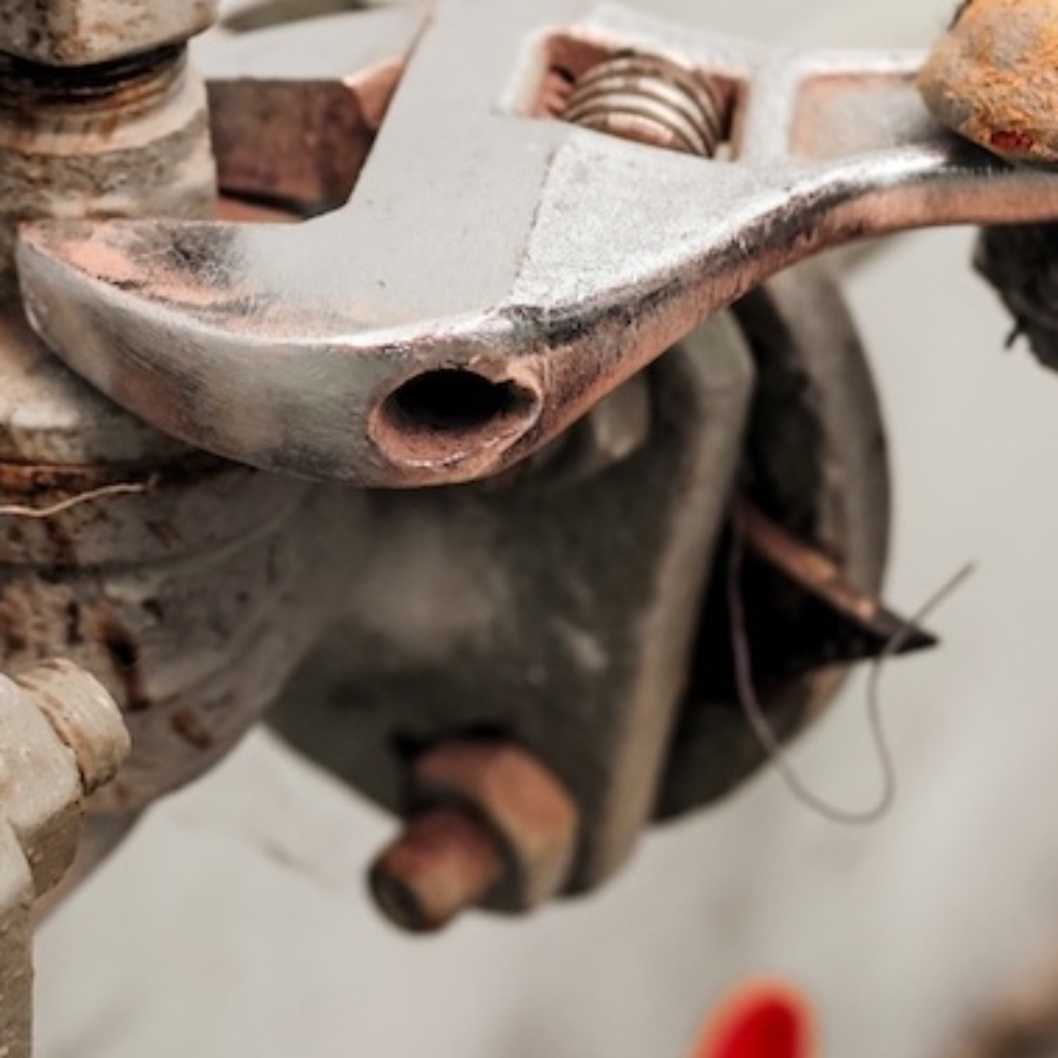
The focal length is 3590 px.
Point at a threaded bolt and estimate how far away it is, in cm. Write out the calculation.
Position in the image: (475, 836)
Opposite edges: (383, 908), (554, 777)
Size in pixels = √((554 − 383)² + (908 − 777)²) = 215 px
Actual size ≈ 3.2 cm
Distance = focal length × actual size ÷ size in pixels = 3590 × 3.2 ÷ 215 = 53.4 cm
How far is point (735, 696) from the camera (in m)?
0.544
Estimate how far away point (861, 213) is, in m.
0.431
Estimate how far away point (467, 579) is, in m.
0.530
